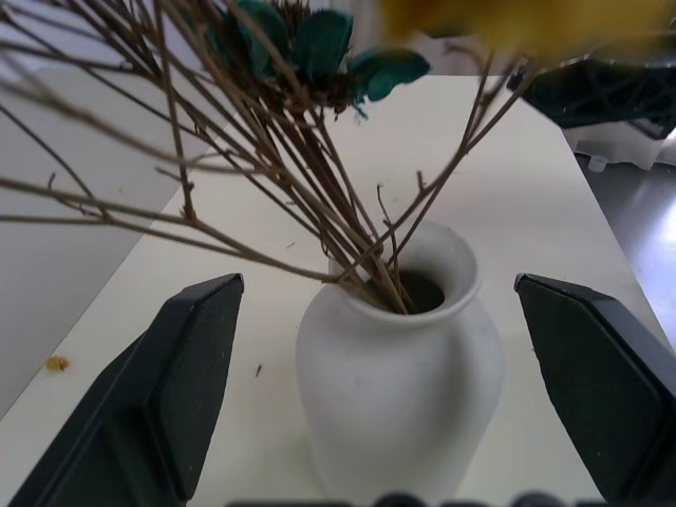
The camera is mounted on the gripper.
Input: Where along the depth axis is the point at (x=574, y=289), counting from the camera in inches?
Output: Approximately 3.4 inches
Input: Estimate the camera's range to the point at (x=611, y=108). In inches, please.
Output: Approximately 4.8 inches
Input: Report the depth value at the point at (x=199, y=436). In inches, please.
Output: Approximately 2.9 inches
